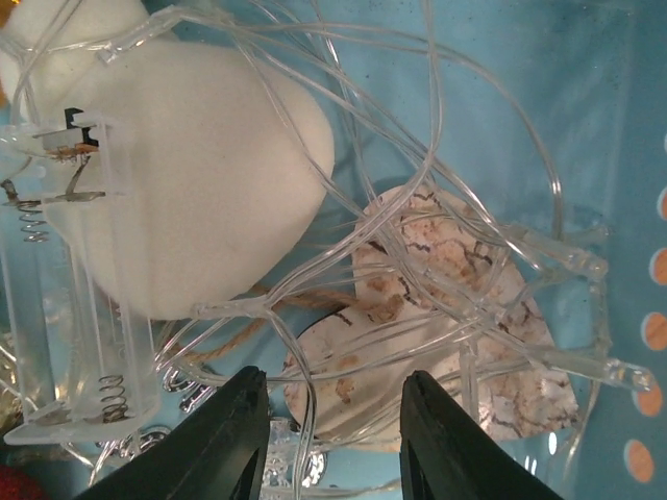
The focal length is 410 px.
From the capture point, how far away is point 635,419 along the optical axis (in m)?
0.091

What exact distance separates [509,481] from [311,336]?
0.065 m

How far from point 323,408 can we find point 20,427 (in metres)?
0.076

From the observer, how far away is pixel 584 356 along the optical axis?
0.104m

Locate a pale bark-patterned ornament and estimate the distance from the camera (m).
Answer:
[389,401], 0.108 m

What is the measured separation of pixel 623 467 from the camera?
9.2 centimetres

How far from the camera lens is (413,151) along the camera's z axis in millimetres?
114

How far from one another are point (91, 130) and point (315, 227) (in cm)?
6.1

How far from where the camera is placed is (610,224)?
4.05 inches

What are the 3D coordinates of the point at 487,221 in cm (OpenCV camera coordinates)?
(4.1, -0.7, 10.8)

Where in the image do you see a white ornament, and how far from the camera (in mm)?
(208, 177), 105 mm

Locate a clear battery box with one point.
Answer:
(63,292)

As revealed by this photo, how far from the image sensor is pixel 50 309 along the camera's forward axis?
10.9 cm

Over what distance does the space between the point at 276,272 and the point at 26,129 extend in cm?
7.2

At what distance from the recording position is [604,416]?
0.099 m

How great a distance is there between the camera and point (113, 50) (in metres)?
0.109

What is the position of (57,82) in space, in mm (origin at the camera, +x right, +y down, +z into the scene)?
(-76, -46, 111)

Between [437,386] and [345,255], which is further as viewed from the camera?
[345,255]

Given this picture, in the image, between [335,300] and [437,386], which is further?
[335,300]
